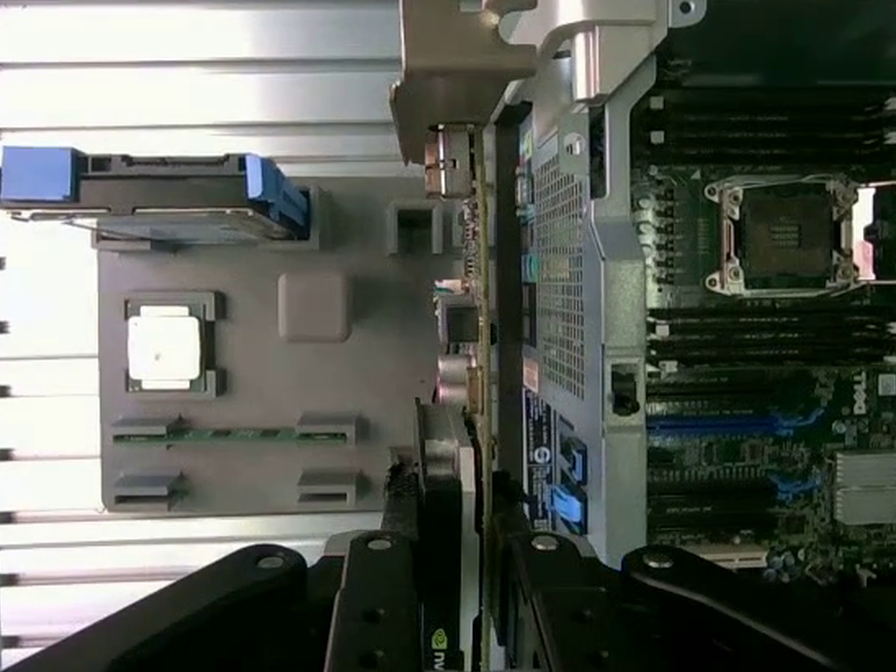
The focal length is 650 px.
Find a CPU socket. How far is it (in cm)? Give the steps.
Position in the image: (782, 223)
Endpoints: (721, 237), (851, 237)
Size in pixels = 851 − 721 = 130 px
Physical size ≈ 8.1 cm
Distance = focal length × physical size ÷ size in pixels = 650 × 8.1 ÷ 130 = 40.5 cm
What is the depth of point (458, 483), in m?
0.133
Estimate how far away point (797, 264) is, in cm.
39.7
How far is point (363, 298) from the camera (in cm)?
40.5
